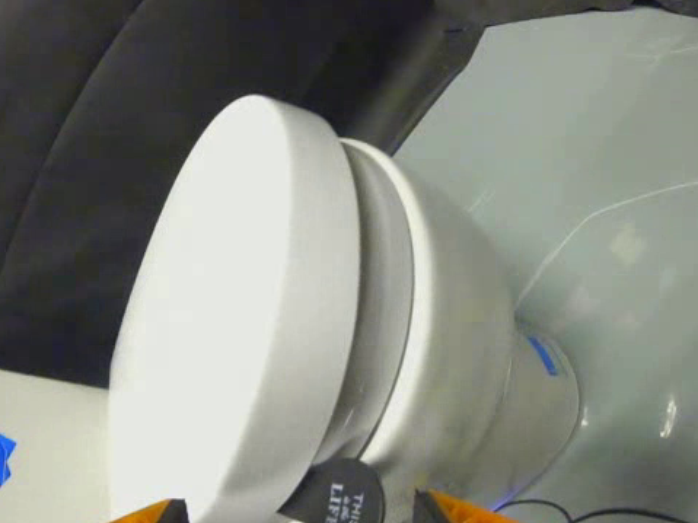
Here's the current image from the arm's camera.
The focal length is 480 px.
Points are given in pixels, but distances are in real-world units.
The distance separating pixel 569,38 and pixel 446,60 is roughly 30 cm.
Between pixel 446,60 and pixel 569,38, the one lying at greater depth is pixel 446,60.
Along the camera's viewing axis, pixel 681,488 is 28 cm out.
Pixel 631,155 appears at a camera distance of 46 cm.
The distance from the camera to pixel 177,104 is 74 cm.
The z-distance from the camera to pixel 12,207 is 70 cm.
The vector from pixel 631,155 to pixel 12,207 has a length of 94 cm.
